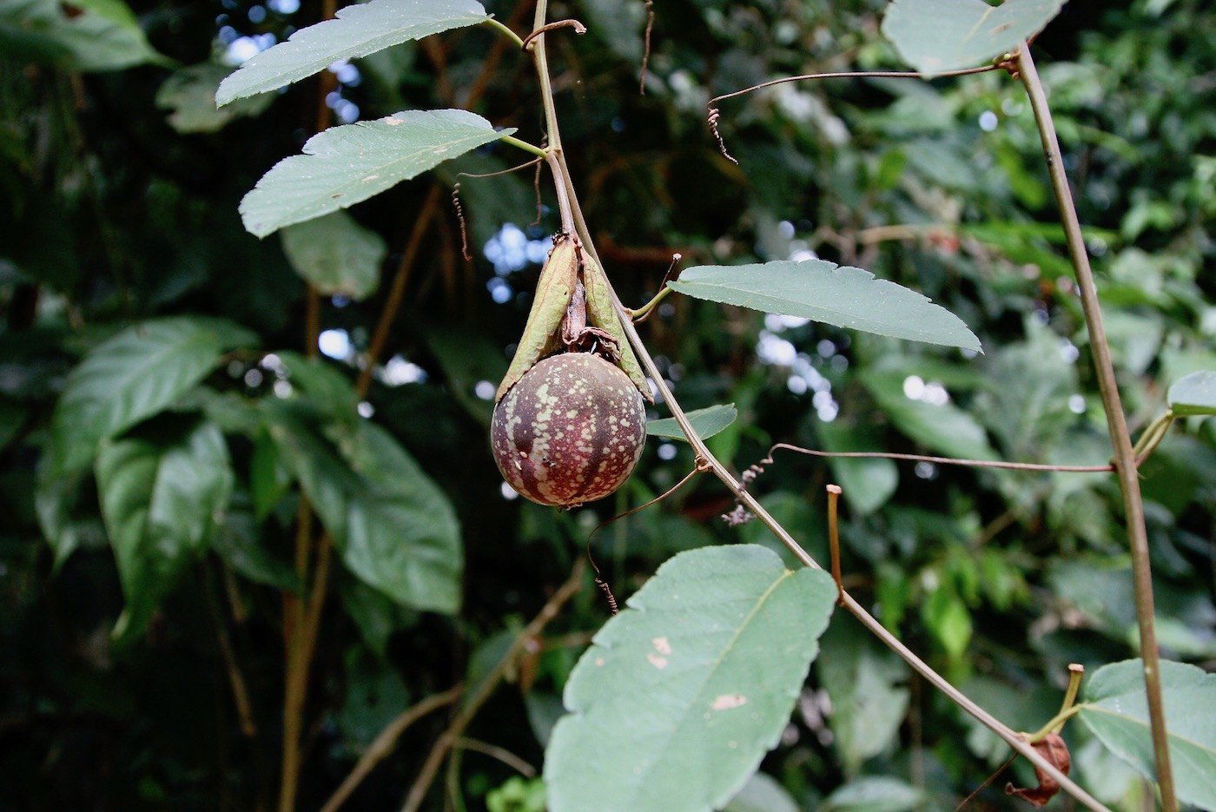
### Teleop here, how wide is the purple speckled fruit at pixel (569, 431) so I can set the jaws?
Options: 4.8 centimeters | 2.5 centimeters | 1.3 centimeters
4.8 centimeters

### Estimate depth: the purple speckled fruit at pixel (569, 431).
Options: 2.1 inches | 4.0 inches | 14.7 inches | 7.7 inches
14.7 inches

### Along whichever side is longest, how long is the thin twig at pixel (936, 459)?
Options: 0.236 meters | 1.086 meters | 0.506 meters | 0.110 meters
0.110 meters

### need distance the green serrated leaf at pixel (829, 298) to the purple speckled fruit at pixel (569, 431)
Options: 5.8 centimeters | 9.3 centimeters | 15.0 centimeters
9.3 centimeters

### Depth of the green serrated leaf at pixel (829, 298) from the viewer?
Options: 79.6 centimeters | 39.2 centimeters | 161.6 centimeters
39.2 centimeters

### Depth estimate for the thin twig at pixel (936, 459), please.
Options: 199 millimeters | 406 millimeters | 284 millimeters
406 millimeters

